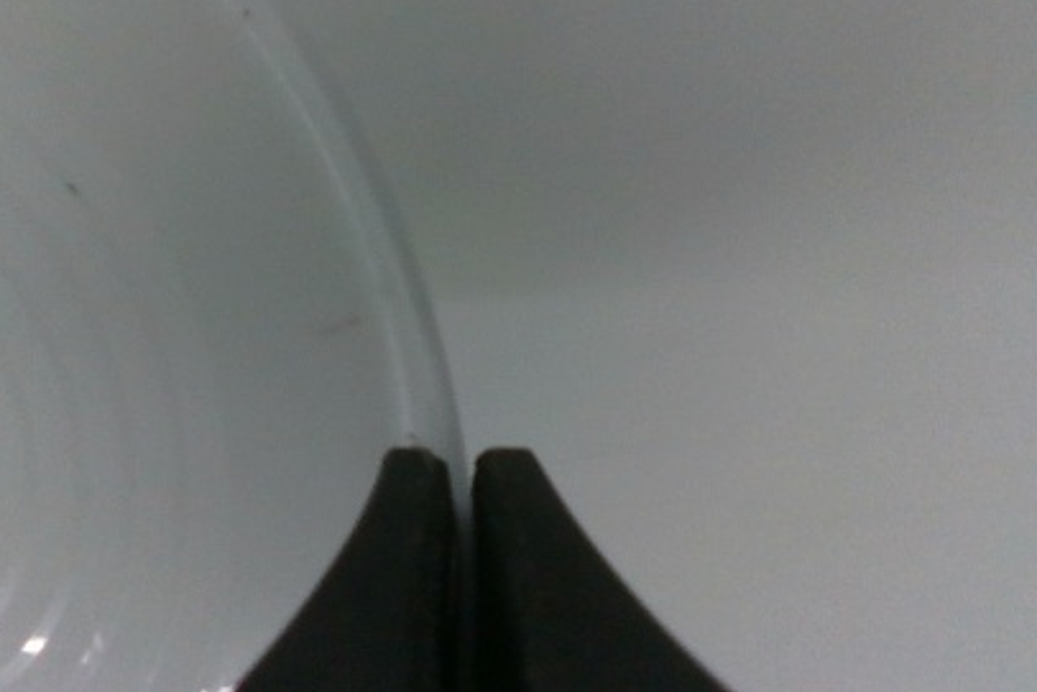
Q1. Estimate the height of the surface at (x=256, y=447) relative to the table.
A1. ~12.7 centimeters

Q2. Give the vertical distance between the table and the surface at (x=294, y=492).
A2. ~12.5 centimeters

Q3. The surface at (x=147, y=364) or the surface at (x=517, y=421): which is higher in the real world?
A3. the surface at (x=147, y=364)

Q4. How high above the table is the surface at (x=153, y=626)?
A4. ~12.5 centimeters

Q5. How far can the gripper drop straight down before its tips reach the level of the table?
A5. ~13.3 centimeters

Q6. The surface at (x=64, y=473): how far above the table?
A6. ~13.1 centimeters

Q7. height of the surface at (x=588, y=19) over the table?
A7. ~0.0 centimeters

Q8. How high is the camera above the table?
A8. ~25.0 centimeters

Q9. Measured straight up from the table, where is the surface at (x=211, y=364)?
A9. ~13.1 centimeters

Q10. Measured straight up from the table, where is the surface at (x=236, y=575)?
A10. ~12.5 centimeters

